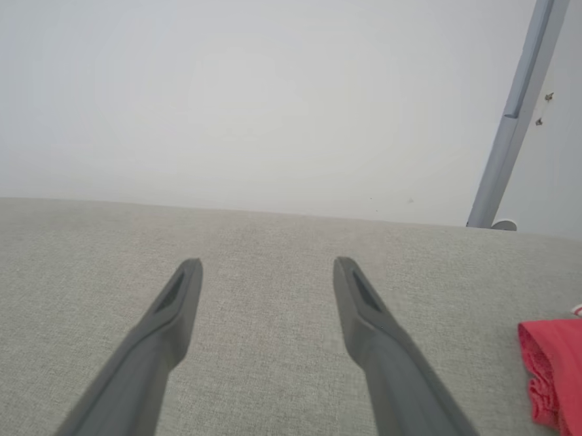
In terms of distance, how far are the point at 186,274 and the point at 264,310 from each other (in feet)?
0.630

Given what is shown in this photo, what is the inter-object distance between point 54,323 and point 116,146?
438 mm

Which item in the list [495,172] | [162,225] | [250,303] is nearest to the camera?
[250,303]

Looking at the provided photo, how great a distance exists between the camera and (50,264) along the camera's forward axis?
0.328 metres

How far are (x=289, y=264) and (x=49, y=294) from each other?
0.764 ft

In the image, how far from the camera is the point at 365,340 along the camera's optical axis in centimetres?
8.2

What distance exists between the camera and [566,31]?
1.602ft

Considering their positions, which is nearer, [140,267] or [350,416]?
[350,416]

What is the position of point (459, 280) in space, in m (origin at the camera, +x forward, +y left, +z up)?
(0.325, -0.159, -0.059)

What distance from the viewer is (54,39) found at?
0.504 metres

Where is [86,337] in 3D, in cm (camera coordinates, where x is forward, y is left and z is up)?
(25.0, 16.5, -9.7)

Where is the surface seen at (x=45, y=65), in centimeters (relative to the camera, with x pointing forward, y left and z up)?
(53.0, 43.8, 27.3)

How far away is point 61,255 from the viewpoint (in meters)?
0.344

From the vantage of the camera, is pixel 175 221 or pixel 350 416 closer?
pixel 350 416

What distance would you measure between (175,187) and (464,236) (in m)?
0.505

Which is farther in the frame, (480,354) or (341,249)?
(341,249)

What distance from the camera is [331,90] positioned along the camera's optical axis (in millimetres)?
525

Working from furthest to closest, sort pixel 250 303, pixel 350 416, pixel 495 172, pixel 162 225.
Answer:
pixel 495 172 > pixel 162 225 > pixel 250 303 > pixel 350 416

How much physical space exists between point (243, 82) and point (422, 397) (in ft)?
1.775

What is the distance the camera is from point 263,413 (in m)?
0.208

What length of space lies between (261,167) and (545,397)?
0.490 meters

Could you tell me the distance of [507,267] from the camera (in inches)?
13.71

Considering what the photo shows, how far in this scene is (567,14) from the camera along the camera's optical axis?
1.548 feet
